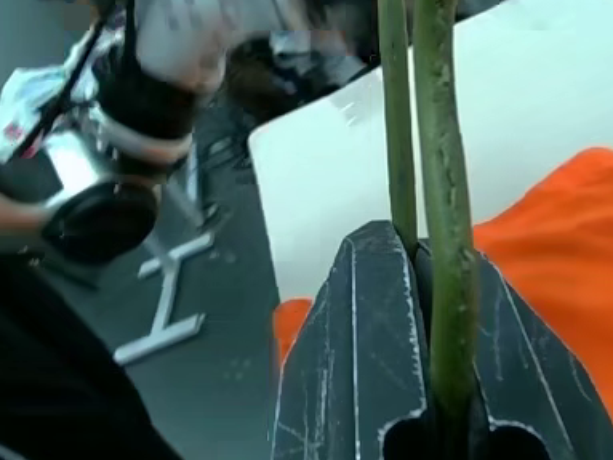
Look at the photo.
what depth is pixel (292, 411) at
I need it in inches. 2.4
What's the depth to pixel (180, 64)? I need it in inches. 13.6
For this image, determine the depth of pixel (440, 399). I need it in inches. 2.5
please estimate depth for pixel (584, 393)
I need it in inches. 2.4
Give the depth of pixel (568, 252) relative to the camera. I need it in inches. 13.0
For this image, is the camera closer to pixel (103, 92) or not, when compared with pixel (312, 319)? No
